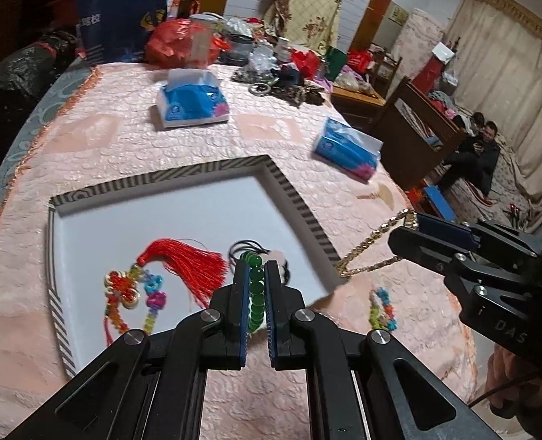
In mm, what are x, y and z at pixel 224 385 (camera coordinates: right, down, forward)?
(-44, 171, 210)

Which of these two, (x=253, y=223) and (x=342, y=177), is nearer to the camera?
(x=253, y=223)

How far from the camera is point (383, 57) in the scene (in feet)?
8.214

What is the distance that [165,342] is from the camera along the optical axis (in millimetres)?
68

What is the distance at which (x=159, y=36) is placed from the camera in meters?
0.502

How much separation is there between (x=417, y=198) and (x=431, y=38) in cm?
244.3

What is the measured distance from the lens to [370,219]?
426 millimetres

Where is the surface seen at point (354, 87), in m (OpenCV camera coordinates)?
(0.763, -1.171, 1.892)

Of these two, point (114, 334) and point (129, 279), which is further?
point (129, 279)

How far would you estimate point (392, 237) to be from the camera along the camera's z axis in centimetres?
13.9

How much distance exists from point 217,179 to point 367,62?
132.39 inches

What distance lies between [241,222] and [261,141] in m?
0.202

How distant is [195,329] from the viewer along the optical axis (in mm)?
72

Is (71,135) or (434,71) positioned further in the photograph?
(434,71)

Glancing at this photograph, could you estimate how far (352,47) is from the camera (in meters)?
2.697

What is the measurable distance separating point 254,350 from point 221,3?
112.46 inches

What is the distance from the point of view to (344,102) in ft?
6.139
